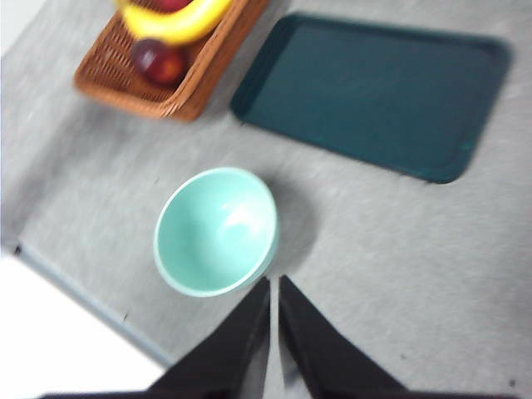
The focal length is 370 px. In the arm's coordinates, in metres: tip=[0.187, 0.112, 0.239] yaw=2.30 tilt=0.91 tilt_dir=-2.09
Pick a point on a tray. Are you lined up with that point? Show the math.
Tray: pixel (373, 91)
Where the gripper would land if lowered vertically: (373, 350)
Offset right in the picture ≈ 0.031 m
Offset up in the picture ≈ 0.248 m
Picture right, in the arm's axes = (cos(yaw), sin(yaw)) = (cos(2.30), sin(2.30)) = (-0.666, 0.746)
Picture up, in the arm's axes = (-sin(yaw), cos(yaw)) = (-0.746, -0.666)
Move = offset right × picture right + offset up × picture up = 0.031 × (-0.666, 0.746) + 0.248 × (-0.746, -0.666) = (-0.206, -0.142) m
New position = tip + move = (0.187, 0.112) + (-0.206, -0.142) = (-0.019, -0.030) m
Length of the move = √((-0.206)² + (-0.142)²) = 0.250 m
Lined up (within 0.02 m)? 0.250 ≥ 0.02, so no
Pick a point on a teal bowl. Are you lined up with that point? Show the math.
Teal bowl: pixel (216, 229)
Where the gripper would land if lowered vertically: (373, 350)
Offset right in the picture ≈ -0.142 m
Offset up in the picture ≈ 0.117 m
Picture right, in the arm's axes = (cos(yaw), sin(yaw)) = (cos(2.30), sin(2.30)) = (-0.666, 0.746)
Picture up, in the arm's axes = (-sin(yaw), cos(yaw)) = (-0.746, -0.666)
Move = offset right × picture right + offset up × picture up = -0.142 × (-0.666, 0.746) + 0.117 × (-0.746, -0.666) = (0.007, -0.184) m
New position = tip + move = (0.187, 0.112) + (0.007, -0.184) = (0.194, -0.072) m
Length of the move = √(0.007² + (-0.184)²) = 0.184 m
Lined up (within 0.02 m)? 0.184 ≥ 0.02, so no
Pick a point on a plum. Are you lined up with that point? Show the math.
Plum: pixel (158, 60)
Where the gripper would land if lowered vertically: (373, 350)
Offset right in the picture ≈ -0.199 m
Offset up in the picture ≈ 0.315 m
Picture right, in the arm's axes = (cos(yaw), sin(yaw)) = (cos(2.30), sin(2.30)) = (-0.666, 0.746)
Picture up, in the arm's axes = (-sin(yaw), cos(yaw)) = (-0.746, -0.666)
Move = offset right × picture right + offset up × picture up = -0.199 × (-0.666, 0.746) + 0.315 × (-0.746, -0.666) = (-0.102, -0.358) m
New position = tip + move = (0.187, 0.112) + (-0.102, -0.358) = (0.085, -0.246) m
Length of the move = √((-0.102)² + (-0.358)²) = 0.372 m
Lined up (within 0.02 m)? 0.372 ≥ 0.02, so no
